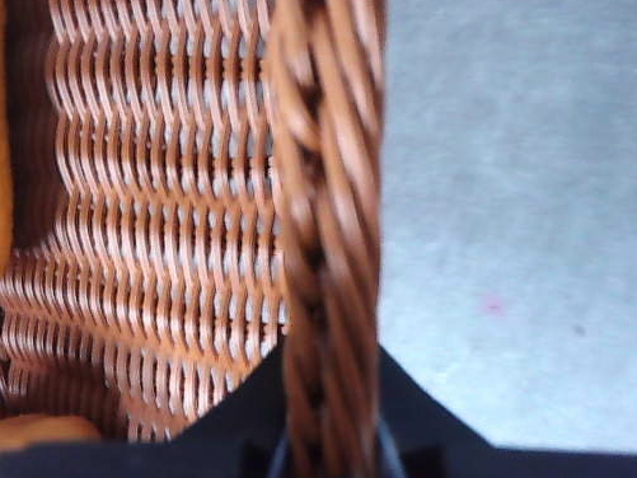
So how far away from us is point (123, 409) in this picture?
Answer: 20.5 centimeters.
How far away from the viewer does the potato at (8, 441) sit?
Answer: 21.3 centimeters.
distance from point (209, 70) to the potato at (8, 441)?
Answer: 15.2 centimeters.
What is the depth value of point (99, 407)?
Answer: 21.1 centimeters.
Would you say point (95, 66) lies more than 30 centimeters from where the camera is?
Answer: No.
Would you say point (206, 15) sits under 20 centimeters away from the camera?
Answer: Yes.
